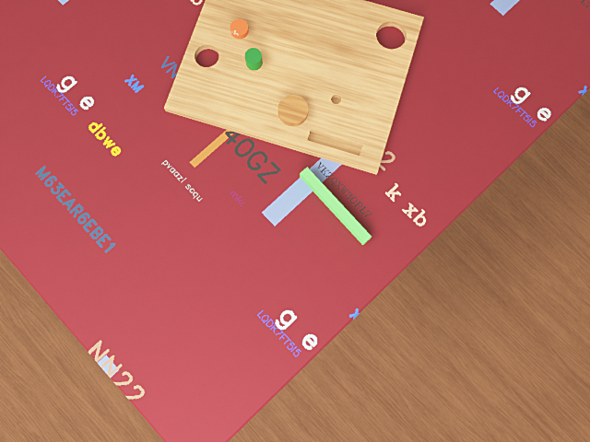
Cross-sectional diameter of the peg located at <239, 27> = 1.8 centimeters
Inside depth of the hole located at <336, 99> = 0.7 centimeters
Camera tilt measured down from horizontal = 78°
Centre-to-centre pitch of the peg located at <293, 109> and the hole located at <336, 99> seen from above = 4.4 centimeters
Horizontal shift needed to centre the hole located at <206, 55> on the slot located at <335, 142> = 15.4 centimeters
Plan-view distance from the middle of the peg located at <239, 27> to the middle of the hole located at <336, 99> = 12.0 centimeters
